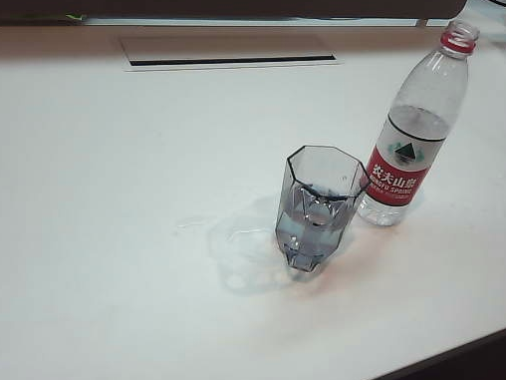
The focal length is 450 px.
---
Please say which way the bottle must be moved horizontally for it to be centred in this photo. left
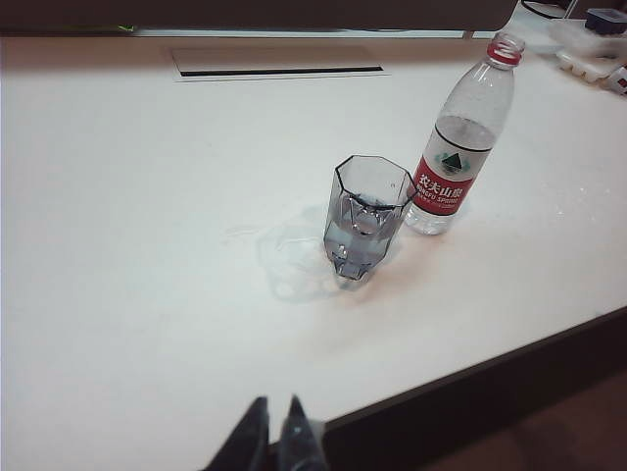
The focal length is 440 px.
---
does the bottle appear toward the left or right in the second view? right
